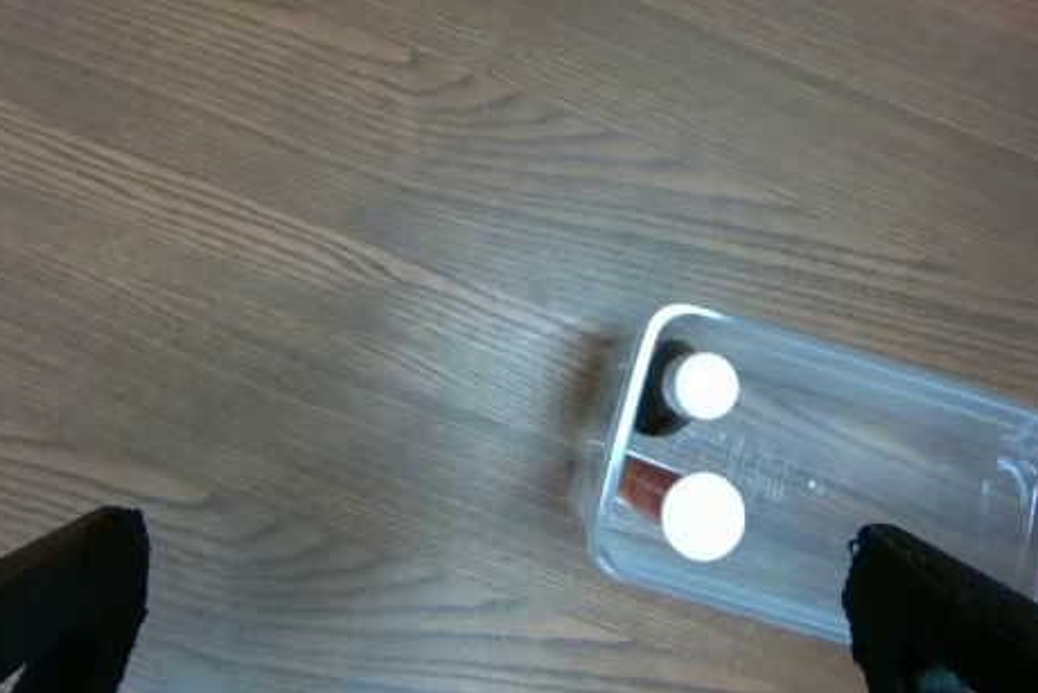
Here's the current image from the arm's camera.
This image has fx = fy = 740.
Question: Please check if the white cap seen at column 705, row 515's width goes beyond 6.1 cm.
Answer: no

